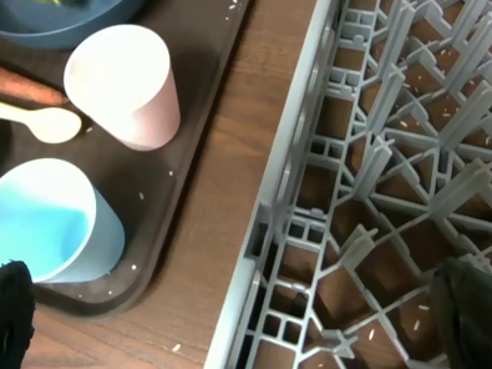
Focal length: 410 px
(1) Looking at this image, would you say the black tray at pixel 187,10 sits within 79 cm of the gripper's fingertips in a direct line? Answer yes or no.
Solution: Yes
(2) Would the fingertips move past the pink cup with the gripper advancing 20 cm? Answer yes or no.
Solution: No
(3) Horizontally in the image, which side of the pink cup is the gripper on?
Solution: Right
(4) To get the pink cup to the black tray at pixel 187,10, which way does it have to go in the frame: down or up?
Solution: Up
